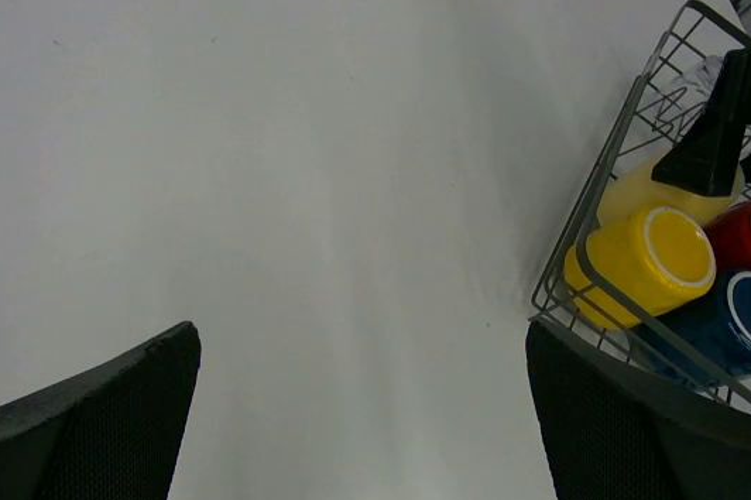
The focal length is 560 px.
fingertip-to-bright yellow mug @ (655, 253) distance: 35 centimetres
